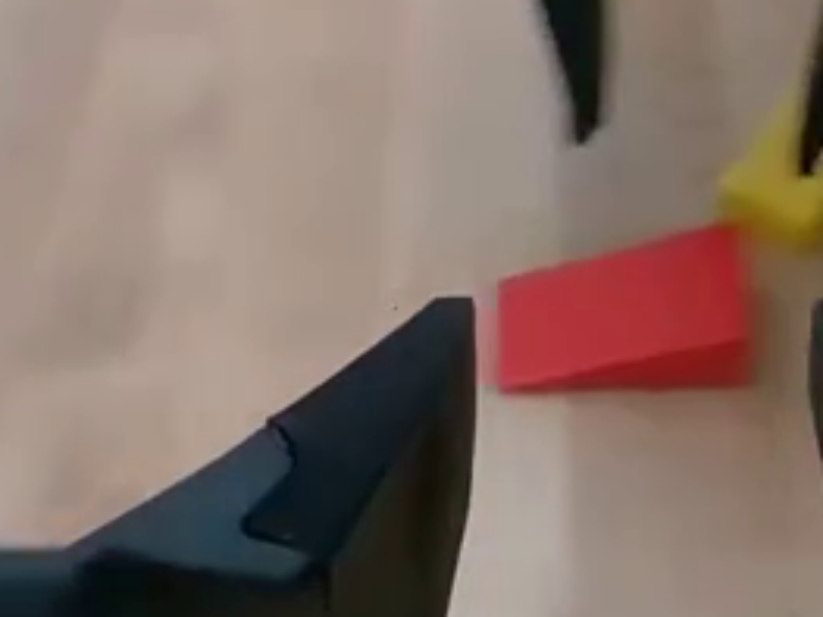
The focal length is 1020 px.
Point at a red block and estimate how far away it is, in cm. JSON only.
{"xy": [627, 317], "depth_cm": 22.9}
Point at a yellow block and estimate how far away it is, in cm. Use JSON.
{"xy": [780, 202], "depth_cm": 24.5}
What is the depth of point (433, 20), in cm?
30.8
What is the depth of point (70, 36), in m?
0.32
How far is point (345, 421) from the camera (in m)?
0.08
